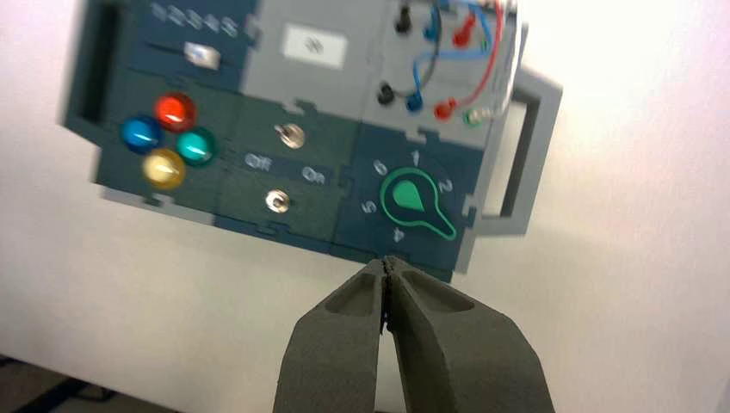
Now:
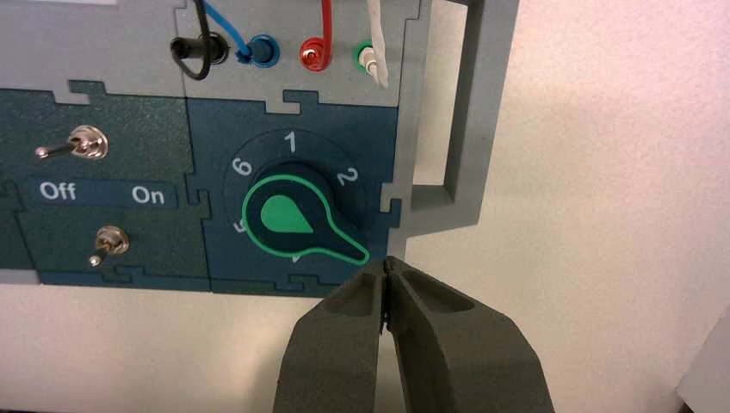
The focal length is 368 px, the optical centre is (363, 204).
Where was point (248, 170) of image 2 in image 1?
[384, 171]
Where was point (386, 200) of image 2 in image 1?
[466, 206]
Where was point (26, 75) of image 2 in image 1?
[275, 93]
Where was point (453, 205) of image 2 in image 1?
[510, 219]
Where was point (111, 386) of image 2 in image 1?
[167, 367]
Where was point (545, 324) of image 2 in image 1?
[561, 376]
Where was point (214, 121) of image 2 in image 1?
[373, 138]
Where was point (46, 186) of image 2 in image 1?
[253, 157]
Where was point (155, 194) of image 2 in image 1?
[319, 175]
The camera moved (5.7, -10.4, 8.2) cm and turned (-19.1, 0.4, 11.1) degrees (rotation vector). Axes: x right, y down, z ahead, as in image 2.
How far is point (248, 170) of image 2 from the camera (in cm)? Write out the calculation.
Same point in image 1: (384, 171)
Lens distortion: small
Without the rotation = (384, 171) rotated by (19.1, -0.4, -11.1) degrees = (363, 36)
Disparity in y = 36 − 170 = -134 px
Pixels from centre = 36 − 204 = -168 px
Depth = (focal length × move down − pixels from centre × move ahead) / disparity = (368 × (-10.4) − (-168) × 8.2) / (-134) = (-3827.2 − (-1377.6)) / (-134) = -2449.6 / (-134) = 18.3 cm
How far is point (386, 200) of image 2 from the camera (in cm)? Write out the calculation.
Same point in image 1: (466, 206)
Lens distortion: small
Without the rotation = (466, 206) rotated by (19.1, -0.4, -11.1) degrees = (456, 58)
Disparity in y = 58 − 200 = -142 px
Pixels from centre = 58 − 204 = -146 px
Depth = (focal length × move down − pixels from centre × move ahead) / disparity = (368 × (-10.4) − (-146) × 8.2) / (-142) = (-3827.2 − (-1197.2)) / (-142) = -2630 / (-142) = 18.5 cm
